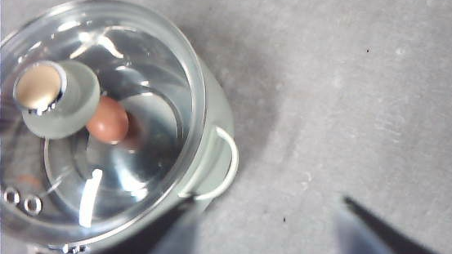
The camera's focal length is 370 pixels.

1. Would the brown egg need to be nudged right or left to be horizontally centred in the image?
Right
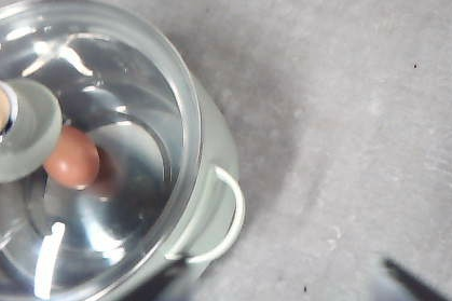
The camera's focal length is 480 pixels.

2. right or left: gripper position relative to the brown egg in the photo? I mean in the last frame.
Right
